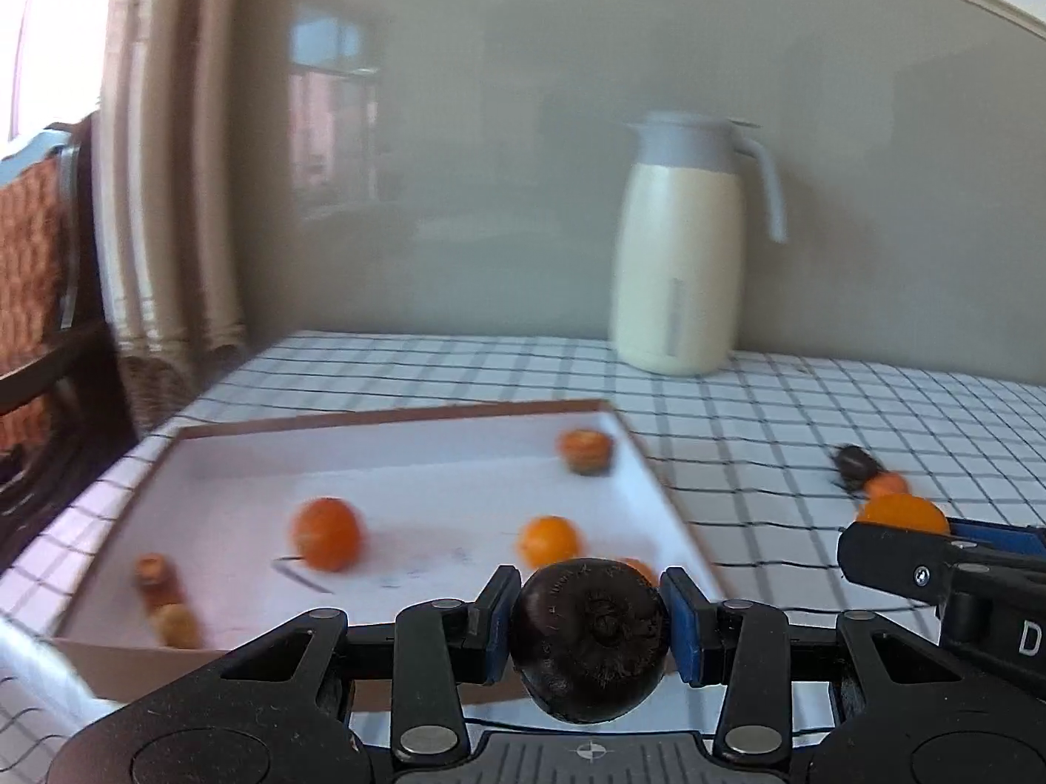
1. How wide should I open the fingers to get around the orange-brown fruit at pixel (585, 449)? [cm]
3.8cm
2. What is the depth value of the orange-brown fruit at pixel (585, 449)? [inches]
15.0in
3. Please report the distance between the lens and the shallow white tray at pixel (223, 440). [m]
0.338m
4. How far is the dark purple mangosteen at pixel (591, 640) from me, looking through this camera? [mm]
117mm
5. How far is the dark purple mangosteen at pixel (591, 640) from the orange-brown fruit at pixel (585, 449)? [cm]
26.7cm
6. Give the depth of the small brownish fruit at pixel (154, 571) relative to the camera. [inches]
8.9in
